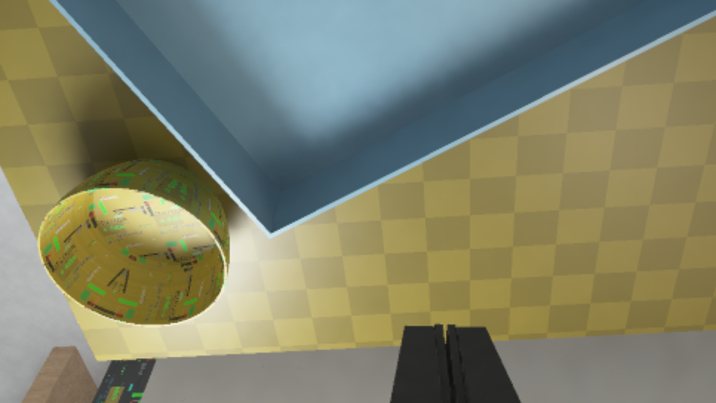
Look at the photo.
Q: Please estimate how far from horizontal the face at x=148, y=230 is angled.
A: 0 degrees
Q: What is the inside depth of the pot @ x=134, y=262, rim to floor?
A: 5.9 cm
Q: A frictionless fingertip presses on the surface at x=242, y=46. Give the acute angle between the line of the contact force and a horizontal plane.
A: 90 degrees
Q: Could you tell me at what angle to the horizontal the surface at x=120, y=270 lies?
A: 71 degrees
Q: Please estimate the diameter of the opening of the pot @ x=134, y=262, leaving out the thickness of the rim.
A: 13.5 cm
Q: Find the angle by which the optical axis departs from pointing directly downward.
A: 37 degrees
